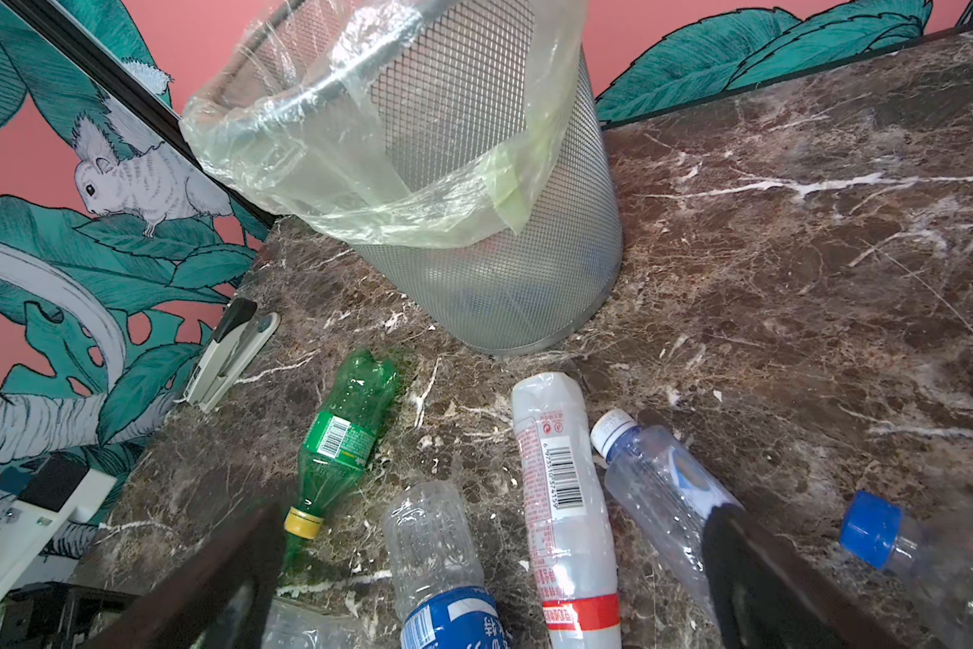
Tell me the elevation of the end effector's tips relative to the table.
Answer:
approximately 24.0 centimeters
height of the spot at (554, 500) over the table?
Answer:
approximately 5.7 centimeters
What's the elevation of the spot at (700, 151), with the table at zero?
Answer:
approximately 0.0 centimeters
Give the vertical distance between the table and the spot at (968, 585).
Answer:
approximately 5.1 centimeters
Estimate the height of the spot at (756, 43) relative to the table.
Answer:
approximately 2.1 centimeters
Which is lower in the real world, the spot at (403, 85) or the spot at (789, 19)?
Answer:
the spot at (789, 19)
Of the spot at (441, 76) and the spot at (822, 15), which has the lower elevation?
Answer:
the spot at (822, 15)
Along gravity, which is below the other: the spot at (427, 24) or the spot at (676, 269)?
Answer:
the spot at (676, 269)
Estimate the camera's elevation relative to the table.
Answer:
approximately 33.4 centimeters
